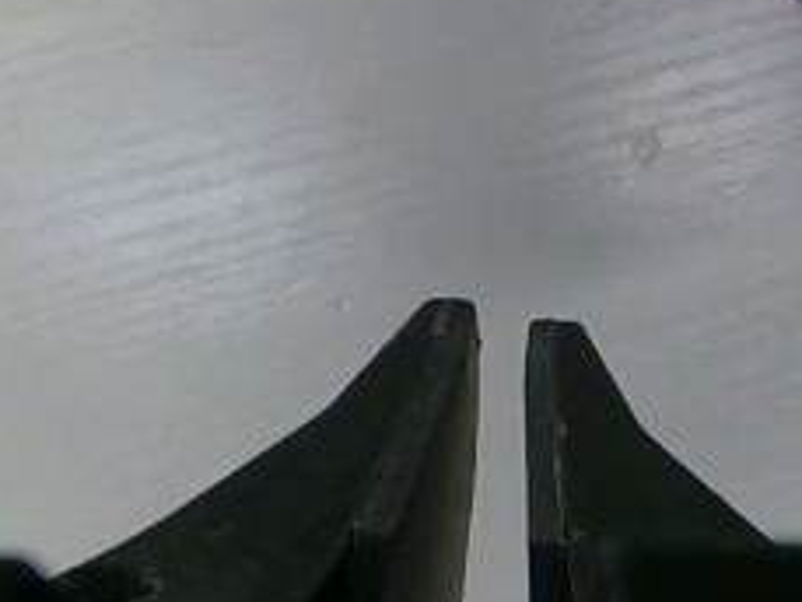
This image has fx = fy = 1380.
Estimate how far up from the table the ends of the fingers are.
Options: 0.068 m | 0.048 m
0.068 m
